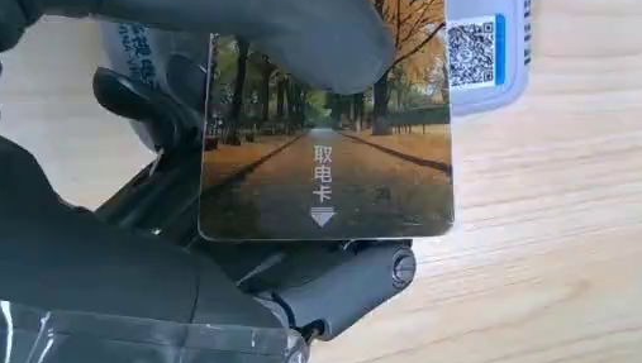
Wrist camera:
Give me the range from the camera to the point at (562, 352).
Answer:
27.4 cm
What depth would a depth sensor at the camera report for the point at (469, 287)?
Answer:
24.5 cm
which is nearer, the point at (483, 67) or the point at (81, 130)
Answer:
the point at (483, 67)
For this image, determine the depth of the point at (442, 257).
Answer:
23.6 cm
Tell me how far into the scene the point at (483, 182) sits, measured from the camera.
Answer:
22.1 cm
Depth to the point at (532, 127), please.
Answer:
21.3 cm
